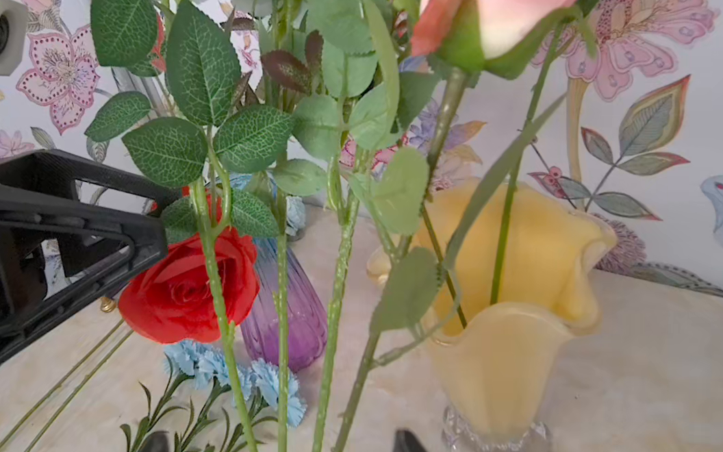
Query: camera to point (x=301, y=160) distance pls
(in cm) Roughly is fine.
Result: 25 centimetres or so.
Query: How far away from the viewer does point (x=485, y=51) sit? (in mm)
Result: Approximately 128 millimetres.
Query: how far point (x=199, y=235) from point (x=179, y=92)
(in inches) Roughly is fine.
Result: roughly 3 inches
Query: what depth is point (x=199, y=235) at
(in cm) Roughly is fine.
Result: Estimated at 23 centimetres.
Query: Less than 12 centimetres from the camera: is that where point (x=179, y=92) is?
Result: no
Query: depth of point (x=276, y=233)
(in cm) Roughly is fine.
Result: Estimated at 24 centimetres.
